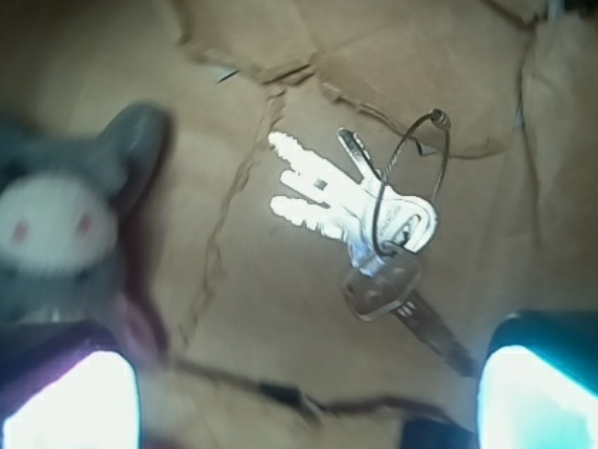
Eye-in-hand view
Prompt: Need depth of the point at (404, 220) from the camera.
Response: 6.4 inches.

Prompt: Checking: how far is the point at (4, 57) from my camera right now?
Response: 5.7 inches.

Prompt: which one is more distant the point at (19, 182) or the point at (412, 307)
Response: The point at (412, 307).

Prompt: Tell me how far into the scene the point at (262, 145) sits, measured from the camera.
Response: 6.4 inches.

